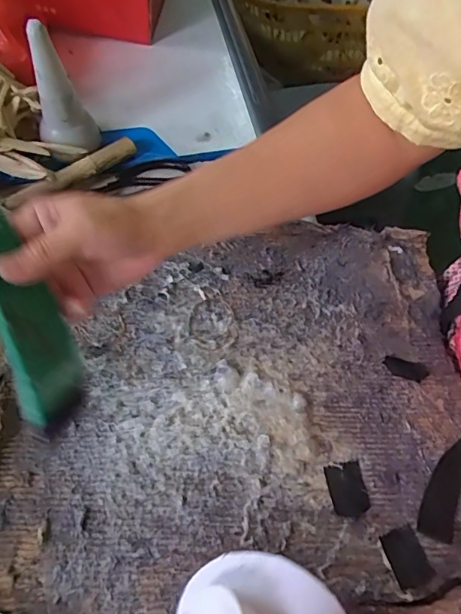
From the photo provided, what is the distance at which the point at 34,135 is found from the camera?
59.6 cm

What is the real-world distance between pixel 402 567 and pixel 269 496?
0.355 feet

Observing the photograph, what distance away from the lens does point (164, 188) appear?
307 mm

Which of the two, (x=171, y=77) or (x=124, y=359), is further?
(x=171, y=77)

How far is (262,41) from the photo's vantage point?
1.432 m

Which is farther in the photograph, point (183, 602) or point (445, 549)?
point (445, 549)

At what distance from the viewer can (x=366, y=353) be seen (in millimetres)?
440

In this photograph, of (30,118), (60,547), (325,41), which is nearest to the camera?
(60,547)

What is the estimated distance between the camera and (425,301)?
46.5 cm

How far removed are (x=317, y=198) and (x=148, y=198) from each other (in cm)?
11.9

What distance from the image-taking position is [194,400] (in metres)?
0.409

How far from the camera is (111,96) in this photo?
25.05 inches

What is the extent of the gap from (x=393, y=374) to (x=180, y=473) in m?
0.206

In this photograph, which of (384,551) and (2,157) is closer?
(384,551)

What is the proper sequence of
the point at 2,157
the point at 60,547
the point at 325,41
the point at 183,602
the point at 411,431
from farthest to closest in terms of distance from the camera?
the point at 325,41
the point at 2,157
the point at 411,431
the point at 60,547
the point at 183,602

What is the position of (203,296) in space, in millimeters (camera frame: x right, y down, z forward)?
(-26, -11, 458)

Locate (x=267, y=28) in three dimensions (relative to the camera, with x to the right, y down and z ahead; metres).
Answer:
(0.112, -0.841, 1.436)

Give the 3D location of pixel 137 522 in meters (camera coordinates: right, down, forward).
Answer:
(-0.071, 0.163, 0.361)

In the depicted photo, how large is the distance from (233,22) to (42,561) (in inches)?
29.69

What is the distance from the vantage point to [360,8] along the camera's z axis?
1.414 metres

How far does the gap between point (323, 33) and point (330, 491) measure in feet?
4.831

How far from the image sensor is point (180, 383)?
0.417 meters

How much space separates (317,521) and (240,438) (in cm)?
8.6
